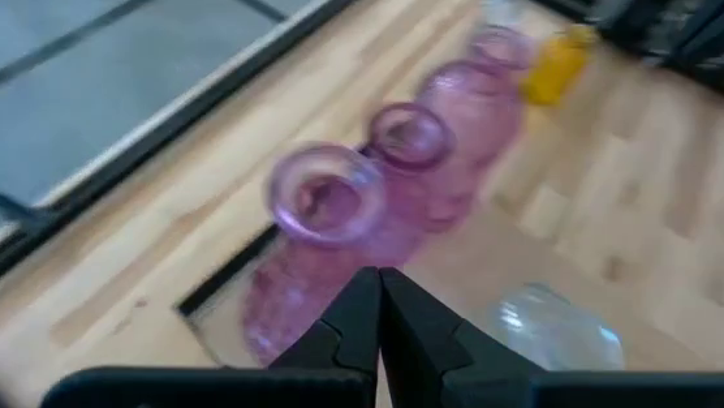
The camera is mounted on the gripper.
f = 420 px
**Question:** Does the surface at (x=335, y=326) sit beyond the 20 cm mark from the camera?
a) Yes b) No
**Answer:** b) No

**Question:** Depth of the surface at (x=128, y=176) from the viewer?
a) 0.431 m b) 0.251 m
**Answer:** a) 0.431 m

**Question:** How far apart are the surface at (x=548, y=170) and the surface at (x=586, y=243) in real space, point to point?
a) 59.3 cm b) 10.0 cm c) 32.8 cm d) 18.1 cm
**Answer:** b) 10.0 cm

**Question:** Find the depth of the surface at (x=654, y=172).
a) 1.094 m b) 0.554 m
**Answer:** b) 0.554 m

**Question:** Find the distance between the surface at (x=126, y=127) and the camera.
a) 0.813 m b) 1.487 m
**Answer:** b) 1.487 m

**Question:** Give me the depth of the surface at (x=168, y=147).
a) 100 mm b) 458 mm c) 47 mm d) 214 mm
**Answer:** b) 458 mm

